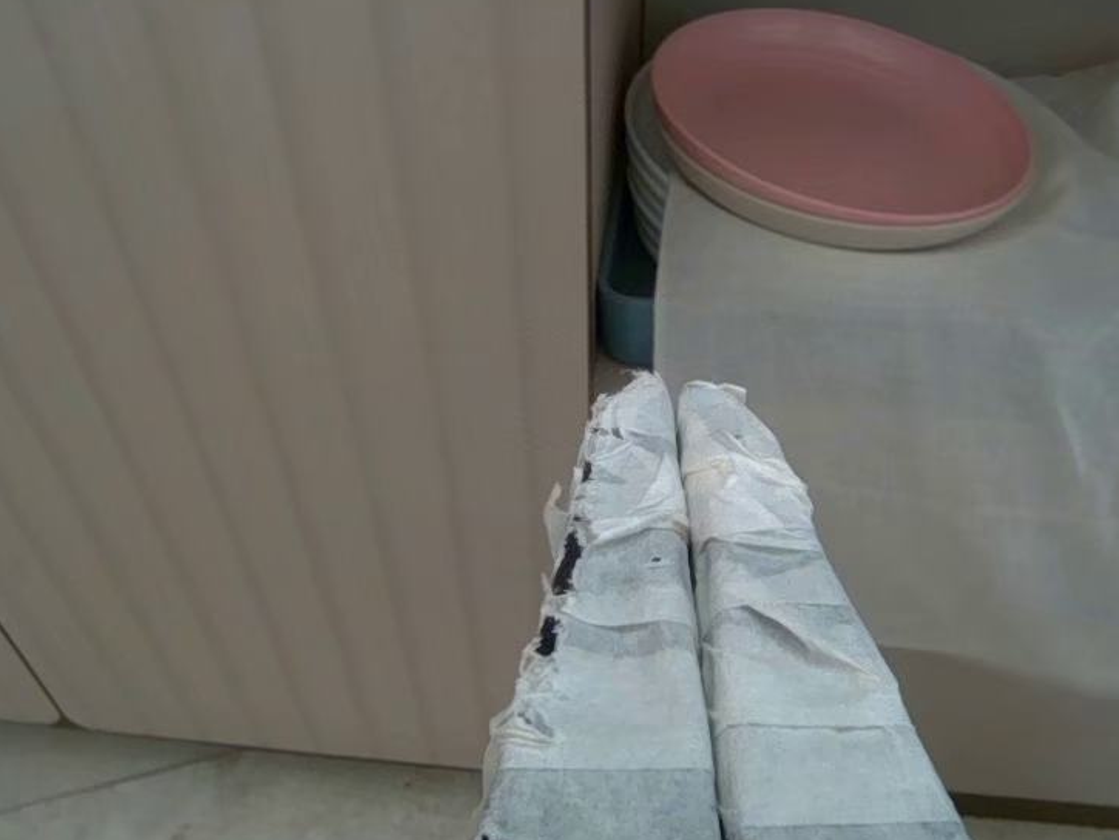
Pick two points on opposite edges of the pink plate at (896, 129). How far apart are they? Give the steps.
Real size ≈ 19.5 cm
Endpoints: (653, 79), (1032, 157)
Size in the image = √((1032 - 653)² + (157 - 79)²) = 387 px
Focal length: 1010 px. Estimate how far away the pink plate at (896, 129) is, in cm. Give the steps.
Depth = focal length · real size / size in the image = 1010 · 19.5 / 387 = 50.9 cm
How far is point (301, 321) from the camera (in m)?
0.46
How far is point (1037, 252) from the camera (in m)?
0.48
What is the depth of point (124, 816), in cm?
78.1
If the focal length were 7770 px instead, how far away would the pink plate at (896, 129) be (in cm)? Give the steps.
Depth = focal length · real size / size in the image = 7770 · 19.5 / 387 = 391.5 cm
